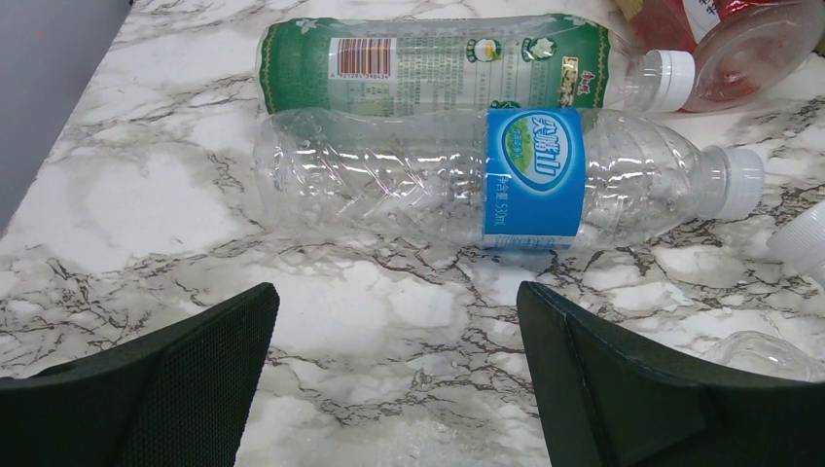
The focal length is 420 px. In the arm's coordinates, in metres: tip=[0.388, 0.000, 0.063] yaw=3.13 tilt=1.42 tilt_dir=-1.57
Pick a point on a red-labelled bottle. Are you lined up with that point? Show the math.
Red-labelled bottle: pixel (748, 38)
Where the gripper would land if it went straight down: (410, 339)
Offset right in the picture: about 0.176 m
Offset up in the picture: about 0.129 m
Picture right, in the arm's axes = (cos(yaw), sin(yaw)) = (cos(3.13), sin(3.13)) = (-1.000, 0.012)
Picture up, in the arm's axes = (-sin(yaw), cos(yaw)) = (-0.012, -1.000)
Move = offset right * picture right + offset up * picture up = 0.176 * (-1.000, 0.012) + 0.129 * (-0.012, -1.000) = (-0.178, -0.127) m
New position = tip + move = (0.388, 0.000) + (-0.178, -0.127) = (0.210, -0.127) m
Length of the move = sqrt((-0.178)^2 + (-0.127)^2) = 0.219 m
Lined up (within 0.02 m)? 0.219 >= 0.02, so no
